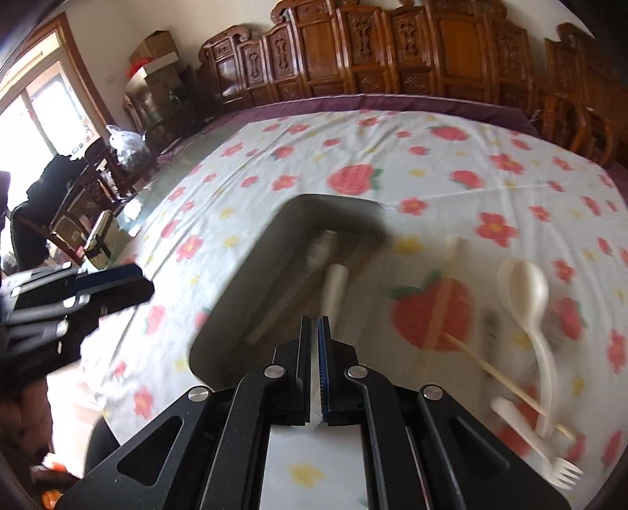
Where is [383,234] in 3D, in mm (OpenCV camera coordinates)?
(74, -32, 242)

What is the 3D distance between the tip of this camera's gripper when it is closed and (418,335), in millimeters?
111

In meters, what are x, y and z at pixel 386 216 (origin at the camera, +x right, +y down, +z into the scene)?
(0.070, -0.046, 0.219)

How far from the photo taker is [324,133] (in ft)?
1.530

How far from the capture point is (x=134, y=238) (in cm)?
44.2

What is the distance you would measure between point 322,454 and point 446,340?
0.141 m

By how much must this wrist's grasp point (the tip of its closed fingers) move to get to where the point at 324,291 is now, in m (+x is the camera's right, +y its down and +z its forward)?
(0.011, -0.010, 0.110)

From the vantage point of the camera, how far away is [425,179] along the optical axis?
0.989 ft

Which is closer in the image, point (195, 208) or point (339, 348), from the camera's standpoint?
point (339, 348)

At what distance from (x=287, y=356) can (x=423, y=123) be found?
521 mm

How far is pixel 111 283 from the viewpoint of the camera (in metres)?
0.107

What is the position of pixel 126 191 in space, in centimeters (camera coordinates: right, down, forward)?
(-114.8, -45.1, 111.3)

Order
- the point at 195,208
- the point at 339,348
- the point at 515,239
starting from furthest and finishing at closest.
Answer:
the point at 195,208
the point at 515,239
the point at 339,348

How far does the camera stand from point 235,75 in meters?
1.178

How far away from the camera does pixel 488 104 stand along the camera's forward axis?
660mm

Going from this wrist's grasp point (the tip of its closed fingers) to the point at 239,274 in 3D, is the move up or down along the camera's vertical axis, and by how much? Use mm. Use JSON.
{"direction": "up", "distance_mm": 28}

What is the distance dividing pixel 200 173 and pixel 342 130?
354 mm

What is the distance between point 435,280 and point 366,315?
0.255 feet

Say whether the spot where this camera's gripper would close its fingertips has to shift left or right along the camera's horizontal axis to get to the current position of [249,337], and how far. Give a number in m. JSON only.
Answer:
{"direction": "left", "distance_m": 0.065}

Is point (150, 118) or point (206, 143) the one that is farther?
point (150, 118)

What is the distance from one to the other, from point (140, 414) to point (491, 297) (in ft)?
1.353

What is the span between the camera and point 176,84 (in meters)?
1.244

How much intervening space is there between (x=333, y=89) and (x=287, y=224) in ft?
3.803

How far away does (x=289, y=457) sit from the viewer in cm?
15.3

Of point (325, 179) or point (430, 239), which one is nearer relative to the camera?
point (430, 239)

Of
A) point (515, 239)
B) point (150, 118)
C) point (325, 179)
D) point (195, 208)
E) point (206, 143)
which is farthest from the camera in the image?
point (150, 118)

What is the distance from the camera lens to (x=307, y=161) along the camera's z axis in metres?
0.403
